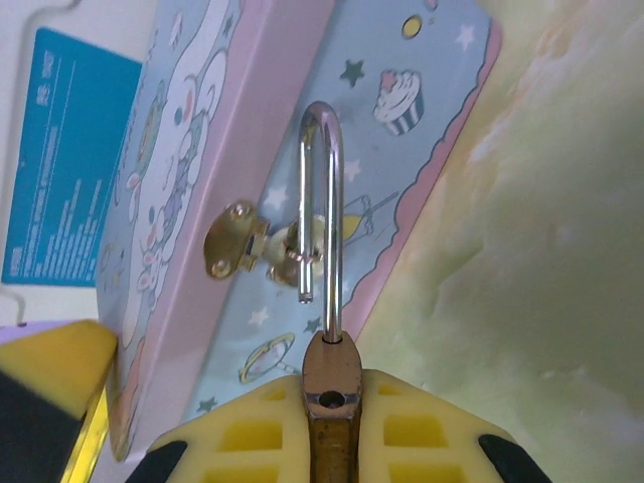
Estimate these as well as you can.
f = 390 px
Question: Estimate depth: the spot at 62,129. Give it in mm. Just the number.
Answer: 228

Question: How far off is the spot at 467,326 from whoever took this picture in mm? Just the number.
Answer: 115

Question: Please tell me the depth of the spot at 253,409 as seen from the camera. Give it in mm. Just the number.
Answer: 74

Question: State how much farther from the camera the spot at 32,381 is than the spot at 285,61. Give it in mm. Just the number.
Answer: 25

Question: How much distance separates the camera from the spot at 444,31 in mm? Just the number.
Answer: 109

